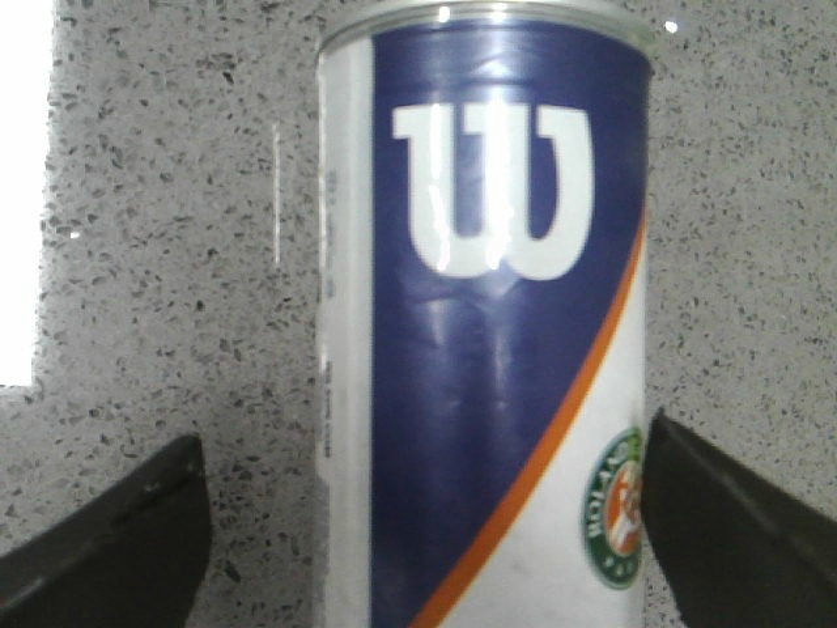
Tell me the along-axis distance from the gripper's tips to the can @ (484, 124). Reply in plain English.
Answer: In the gripper's forward direction, the gap from the tips to the can measures 0.4 in.
What left/right and up/down correction puts the can dead ahead of the jaws? Reply in plain English.
Answer: The end effector points straight at the can after shifting 0.3 in right and 2.4 in up.
